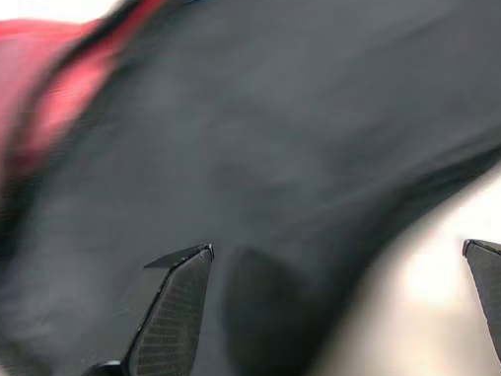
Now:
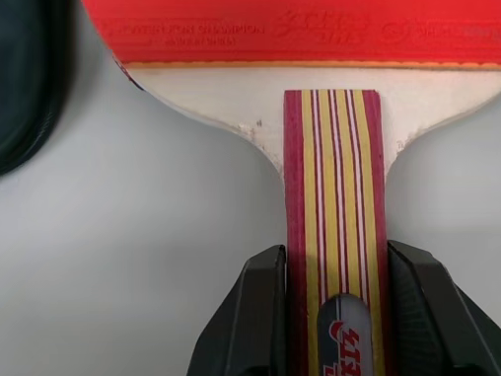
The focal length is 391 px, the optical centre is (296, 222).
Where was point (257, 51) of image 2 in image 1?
out of view
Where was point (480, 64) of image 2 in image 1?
out of view
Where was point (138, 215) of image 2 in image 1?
out of view
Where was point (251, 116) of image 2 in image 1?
out of view
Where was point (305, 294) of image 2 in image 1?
moved
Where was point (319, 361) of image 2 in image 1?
moved
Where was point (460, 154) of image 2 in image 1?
out of view
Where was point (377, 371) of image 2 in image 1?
moved
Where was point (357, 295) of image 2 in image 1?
out of view
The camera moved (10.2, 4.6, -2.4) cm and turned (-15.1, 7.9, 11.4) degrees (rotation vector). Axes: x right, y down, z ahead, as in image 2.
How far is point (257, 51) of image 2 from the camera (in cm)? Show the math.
Same point in image 1: out of view, so can't triangulate
Depth by eye ≈ 10.3 cm
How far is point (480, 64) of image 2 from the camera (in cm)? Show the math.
Same point in image 1: out of view, so can't triangulate
Depth by eye ≈ 10.5 cm
